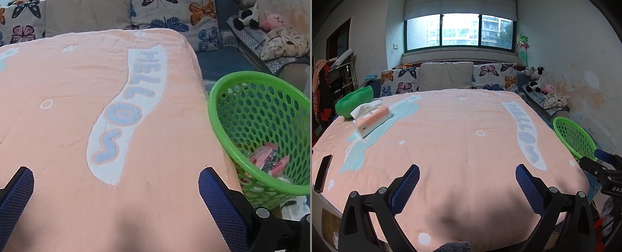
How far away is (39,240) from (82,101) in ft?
0.80

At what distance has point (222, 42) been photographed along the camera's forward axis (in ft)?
4.36

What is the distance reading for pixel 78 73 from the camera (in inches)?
16.22

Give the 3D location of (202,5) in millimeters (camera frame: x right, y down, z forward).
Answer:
(334, -747, 1118)

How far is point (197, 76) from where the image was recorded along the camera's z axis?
15.88 inches

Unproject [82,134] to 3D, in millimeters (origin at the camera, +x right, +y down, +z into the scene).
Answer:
(-104, 13, 282)

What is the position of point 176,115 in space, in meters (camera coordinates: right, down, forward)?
(0.034, -0.015, 0.314)

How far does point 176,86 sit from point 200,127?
0.358ft

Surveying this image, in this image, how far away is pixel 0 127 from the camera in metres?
0.28

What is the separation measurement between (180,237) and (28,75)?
473 millimetres

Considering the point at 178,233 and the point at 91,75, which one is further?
the point at 91,75

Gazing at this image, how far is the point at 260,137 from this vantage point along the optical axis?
0.47m

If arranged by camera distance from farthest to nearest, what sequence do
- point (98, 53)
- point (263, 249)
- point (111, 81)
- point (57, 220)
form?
point (98, 53) > point (111, 81) > point (57, 220) > point (263, 249)

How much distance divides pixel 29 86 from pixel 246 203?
1.479 ft

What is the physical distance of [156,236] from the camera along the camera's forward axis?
18.5 cm

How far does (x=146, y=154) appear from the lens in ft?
0.85

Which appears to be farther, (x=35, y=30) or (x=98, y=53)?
(x=35, y=30)

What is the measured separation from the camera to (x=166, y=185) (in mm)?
228

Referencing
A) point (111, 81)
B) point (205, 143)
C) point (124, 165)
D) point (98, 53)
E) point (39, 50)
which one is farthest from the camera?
point (39, 50)

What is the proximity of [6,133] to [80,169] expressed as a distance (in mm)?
158

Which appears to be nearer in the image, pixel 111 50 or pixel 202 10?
pixel 111 50

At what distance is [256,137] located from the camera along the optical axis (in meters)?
0.48

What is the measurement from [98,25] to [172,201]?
119.5 centimetres
